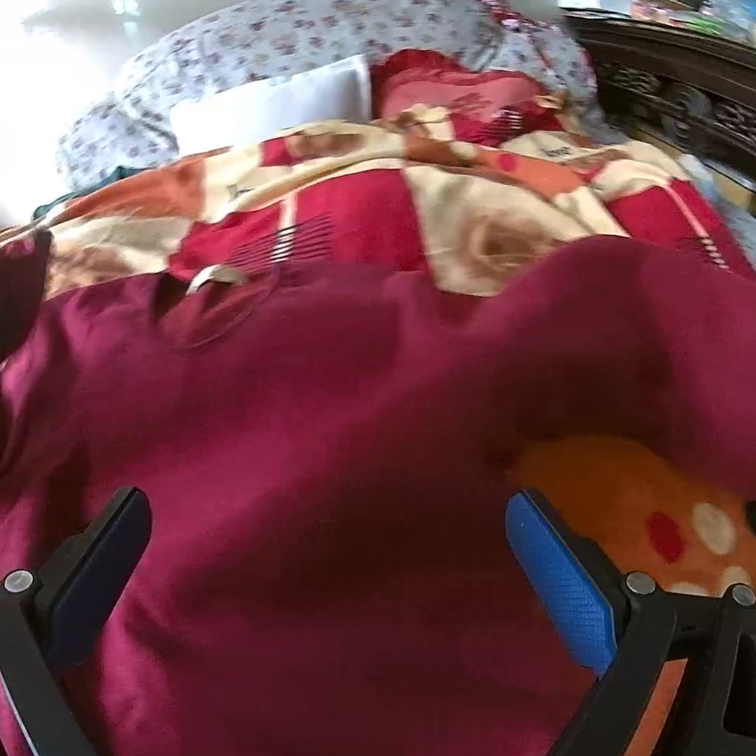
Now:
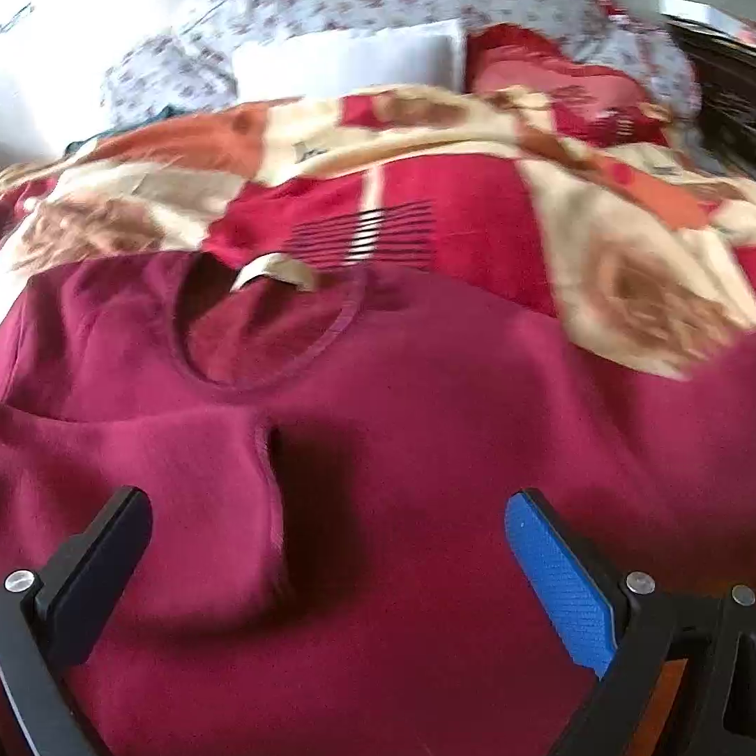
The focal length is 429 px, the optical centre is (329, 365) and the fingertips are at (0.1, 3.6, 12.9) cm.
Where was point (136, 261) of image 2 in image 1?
[116, 283]
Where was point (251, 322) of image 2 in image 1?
[202, 309]
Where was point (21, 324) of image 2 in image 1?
[36, 340]
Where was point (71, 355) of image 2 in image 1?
[78, 353]
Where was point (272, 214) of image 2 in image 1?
[214, 243]
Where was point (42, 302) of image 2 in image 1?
[52, 320]
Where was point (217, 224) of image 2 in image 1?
[173, 257]
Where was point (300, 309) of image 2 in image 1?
[234, 295]
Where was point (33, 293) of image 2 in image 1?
[44, 314]
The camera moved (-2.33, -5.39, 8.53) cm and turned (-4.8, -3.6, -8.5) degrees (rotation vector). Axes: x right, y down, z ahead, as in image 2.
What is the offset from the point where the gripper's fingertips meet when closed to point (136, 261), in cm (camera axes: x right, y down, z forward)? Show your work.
Match in image 1: (116, 283)
Lens distortion: too large to triangulate
Depth by eye ≈ 23.4 cm
Right of the camera ≈ -11.6 cm
Down from the camera ≈ -6.3 cm
Offset = (right, down, depth) - fingertips = (-11.6, -6.3, 23.4) - (0.1, 3.6, 12.9) = (-11.7, -9.9, 10.5) cm
Between the fingers? no
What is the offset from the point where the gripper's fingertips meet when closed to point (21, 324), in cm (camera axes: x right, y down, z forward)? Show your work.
Match in image 1: (36, 340)
Lens distortion: too large to triangulate
Depth by eye ≈ 21.5 cm
Right of the camera ≈ -19.1 cm
Down from the camera ≈ -2.5 cm
Offset = (right, down, depth) - fingertips = (-19.1, -2.5, 21.5) - (0.1, 3.6, 12.9) = (-19.2, -6.1, 8.6) cm
Between the fingers? no
